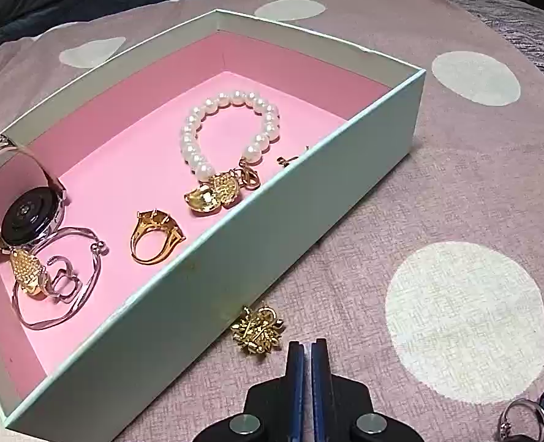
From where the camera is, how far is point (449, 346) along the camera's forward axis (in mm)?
118

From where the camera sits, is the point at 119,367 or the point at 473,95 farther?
the point at 473,95

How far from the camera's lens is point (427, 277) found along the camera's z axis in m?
0.14

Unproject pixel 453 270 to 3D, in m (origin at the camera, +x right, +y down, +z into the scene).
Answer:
(0.073, 0.019, 0.138)

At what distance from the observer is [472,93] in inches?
8.61

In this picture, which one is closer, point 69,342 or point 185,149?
point 69,342

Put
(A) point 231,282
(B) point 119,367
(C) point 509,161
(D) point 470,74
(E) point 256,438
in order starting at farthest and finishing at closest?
(D) point 470,74, (C) point 509,161, (A) point 231,282, (B) point 119,367, (E) point 256,438

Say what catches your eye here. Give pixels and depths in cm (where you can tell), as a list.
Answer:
- gold brooch [257, 327]: 12.9 cm
- gold ring [153, 238]
- silver bangle [95, 277]
- pale green box [248, 265]: 12.0 cm
- watch [15, 204]: 17.7 cm
- pearl bracelet [226, 137]

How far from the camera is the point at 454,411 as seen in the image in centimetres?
10.2

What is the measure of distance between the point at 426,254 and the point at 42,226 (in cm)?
18.3

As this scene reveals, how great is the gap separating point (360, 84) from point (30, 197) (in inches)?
7.34

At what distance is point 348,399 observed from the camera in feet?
0.28

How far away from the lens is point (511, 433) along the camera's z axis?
0.304ft

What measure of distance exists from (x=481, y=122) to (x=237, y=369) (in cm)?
19.5

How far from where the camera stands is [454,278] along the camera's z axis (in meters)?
0.14

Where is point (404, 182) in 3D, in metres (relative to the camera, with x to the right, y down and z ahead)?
(0.063, -0.019, 0.172)

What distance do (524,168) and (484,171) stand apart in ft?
0.09

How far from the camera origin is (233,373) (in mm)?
122
